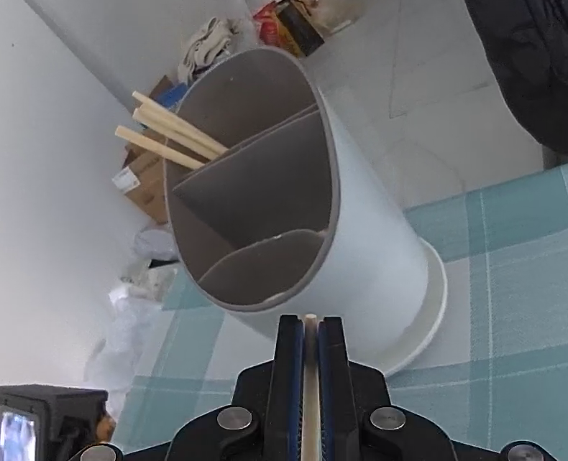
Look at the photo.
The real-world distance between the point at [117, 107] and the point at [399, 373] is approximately 53.2 inches.
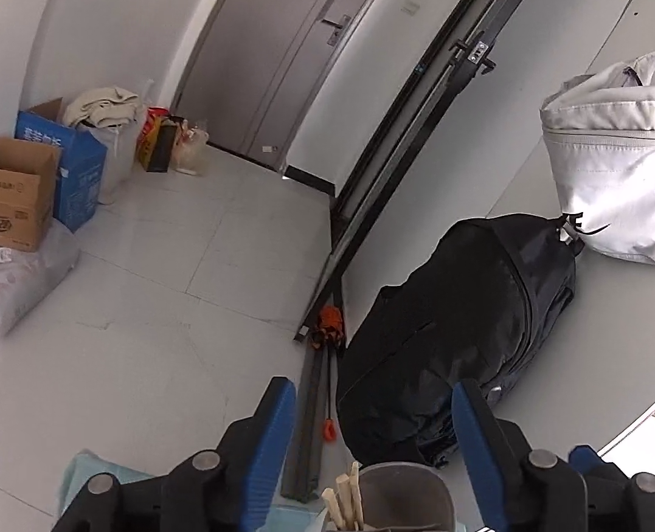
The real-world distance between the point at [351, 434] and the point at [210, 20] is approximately 92.0 inches.
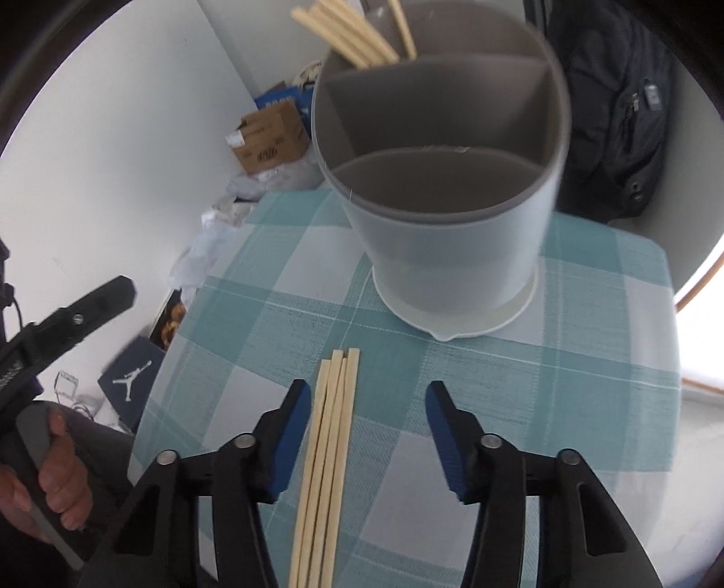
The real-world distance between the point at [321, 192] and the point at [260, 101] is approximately 44.7 inches.
